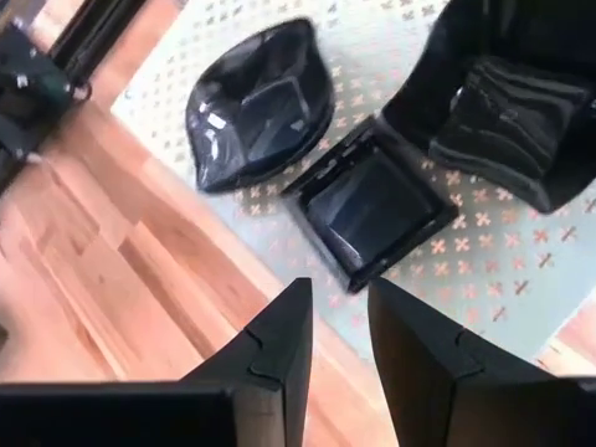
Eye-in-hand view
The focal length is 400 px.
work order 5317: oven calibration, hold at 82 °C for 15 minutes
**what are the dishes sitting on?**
they're on a pale mat with little cross marks, laid over a wooden surface.

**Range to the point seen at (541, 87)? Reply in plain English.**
It's roughly 18.6 cm from the lens.

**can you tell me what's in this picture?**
a few shiny black dishes of different shapes sit on a pale patterned mat over a wooden surface, with dark gripper fingers at the bottom edge.

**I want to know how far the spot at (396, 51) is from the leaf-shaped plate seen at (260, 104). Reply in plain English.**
Estimated: 8.4 cm.

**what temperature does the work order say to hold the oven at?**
it says to hold it at 82 °C.

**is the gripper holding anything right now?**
no, there's nothing between its fingers.

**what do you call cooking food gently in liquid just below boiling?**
simmering

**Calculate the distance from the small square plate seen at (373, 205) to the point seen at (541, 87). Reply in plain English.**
Approximately 9.6 cm.

